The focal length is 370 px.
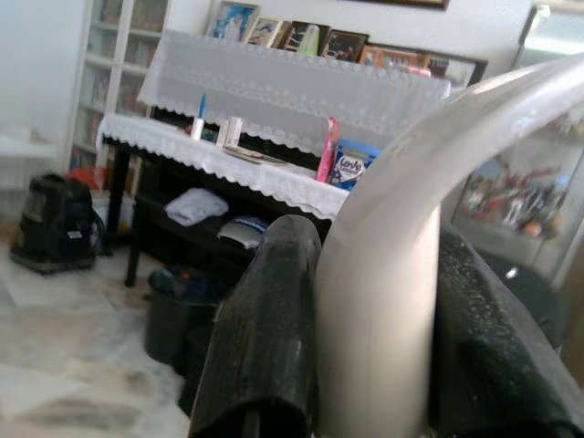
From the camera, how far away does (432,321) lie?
0.062 m

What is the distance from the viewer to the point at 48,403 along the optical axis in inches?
38.01

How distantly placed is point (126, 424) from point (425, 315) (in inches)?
45.13

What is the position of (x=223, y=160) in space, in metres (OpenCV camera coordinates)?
(-0.253, -0.195, 1.374)

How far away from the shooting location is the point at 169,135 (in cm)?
146.4

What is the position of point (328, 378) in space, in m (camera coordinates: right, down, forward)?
(0.006, 0.028, 0.064)

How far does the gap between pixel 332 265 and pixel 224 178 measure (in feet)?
4.453

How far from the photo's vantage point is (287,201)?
127.3 cm

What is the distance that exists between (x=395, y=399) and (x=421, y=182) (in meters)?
0.036

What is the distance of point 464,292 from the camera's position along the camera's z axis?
0.062m

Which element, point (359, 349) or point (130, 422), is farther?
point (130, 422)

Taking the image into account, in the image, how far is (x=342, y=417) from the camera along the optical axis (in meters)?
0.063

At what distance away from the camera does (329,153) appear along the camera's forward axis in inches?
49.55

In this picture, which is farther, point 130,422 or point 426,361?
point 130,422

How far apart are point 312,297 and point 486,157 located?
0.042 metres

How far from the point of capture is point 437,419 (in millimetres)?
61

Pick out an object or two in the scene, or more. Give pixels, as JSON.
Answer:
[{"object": "dark table", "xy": [170, 173]}]
